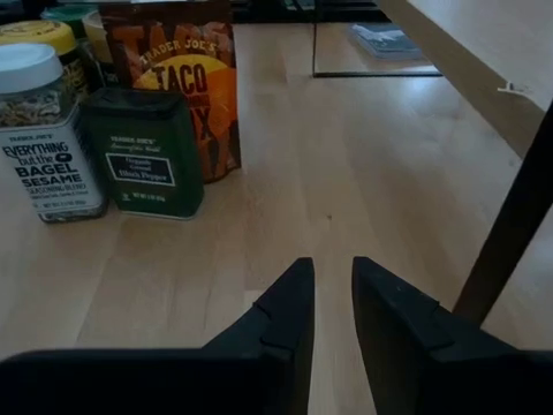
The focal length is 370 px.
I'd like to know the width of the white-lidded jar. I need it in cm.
About 4.7 cm
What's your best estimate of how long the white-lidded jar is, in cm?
About 11.2 cm
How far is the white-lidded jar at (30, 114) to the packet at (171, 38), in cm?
About 9.5 cm
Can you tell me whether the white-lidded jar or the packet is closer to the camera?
The white-lidded jar
